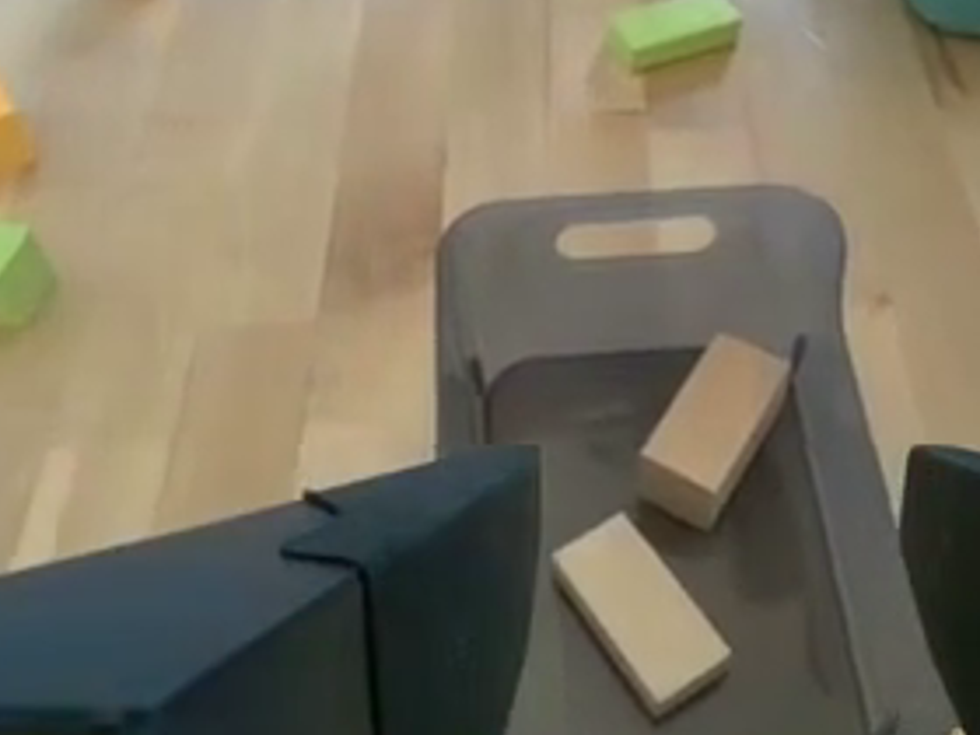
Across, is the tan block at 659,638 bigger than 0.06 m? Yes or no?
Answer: No.
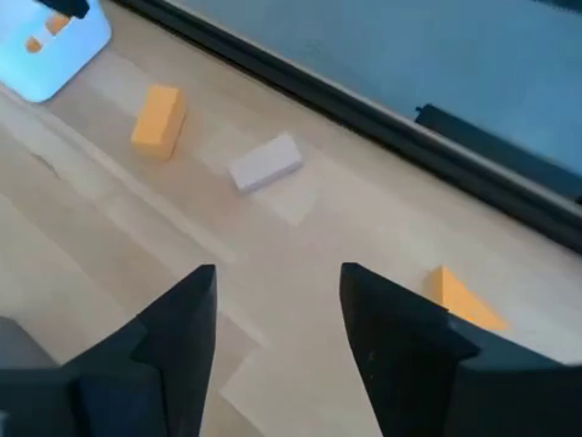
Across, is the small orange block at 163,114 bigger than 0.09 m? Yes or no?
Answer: No.
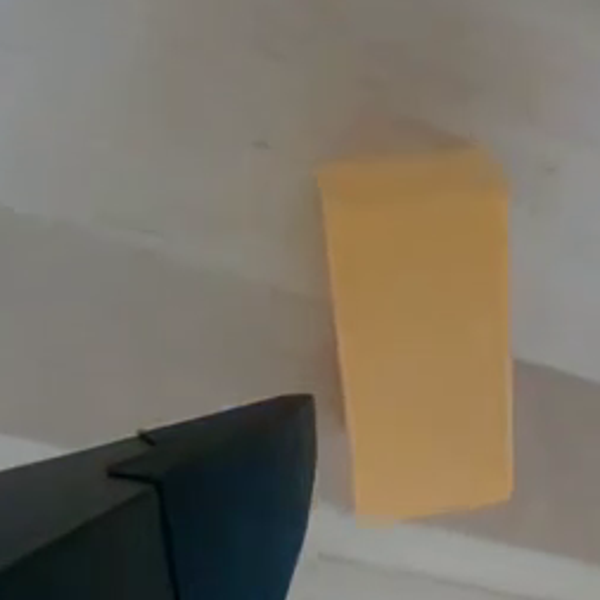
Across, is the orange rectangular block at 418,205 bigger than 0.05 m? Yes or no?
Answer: No.
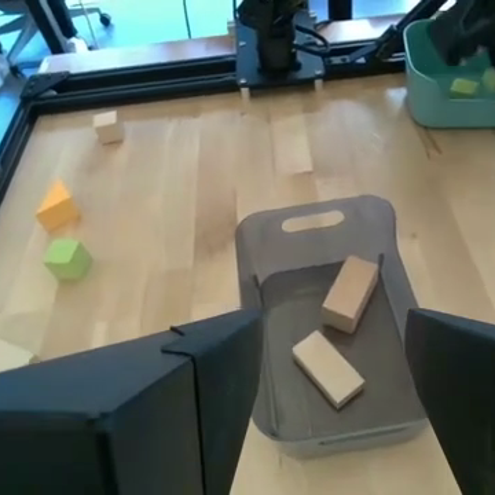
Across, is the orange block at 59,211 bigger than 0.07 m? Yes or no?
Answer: No.
